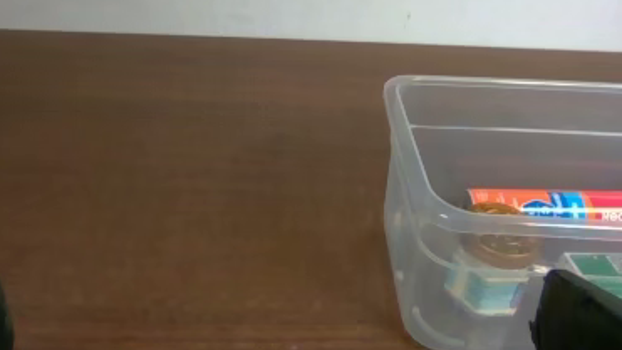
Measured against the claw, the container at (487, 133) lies right.
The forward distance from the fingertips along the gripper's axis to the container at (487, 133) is 24 cm.
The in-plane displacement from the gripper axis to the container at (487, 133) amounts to 13 cm right and 9 cm down.
